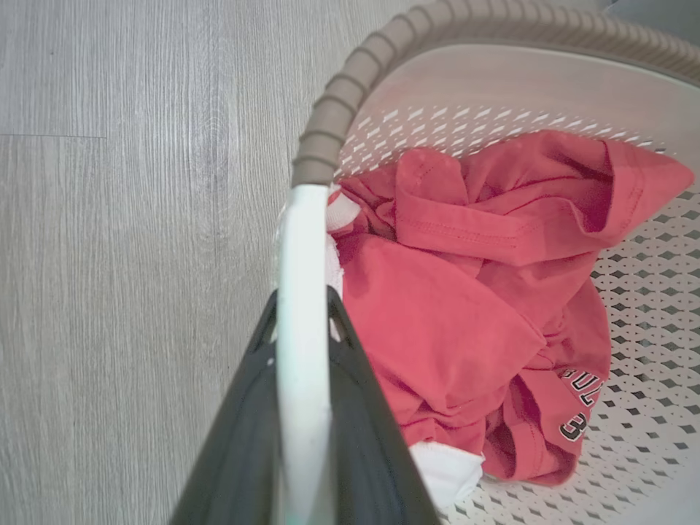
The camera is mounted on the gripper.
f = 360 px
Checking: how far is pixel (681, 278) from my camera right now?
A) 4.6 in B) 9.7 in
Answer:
B
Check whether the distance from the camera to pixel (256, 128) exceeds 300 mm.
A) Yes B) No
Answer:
A
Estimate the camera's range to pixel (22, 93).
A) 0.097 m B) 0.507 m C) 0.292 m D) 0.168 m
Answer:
C
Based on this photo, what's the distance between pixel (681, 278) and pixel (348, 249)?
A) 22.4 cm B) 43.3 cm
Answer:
A
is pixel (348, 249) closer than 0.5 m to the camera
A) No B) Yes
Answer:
B
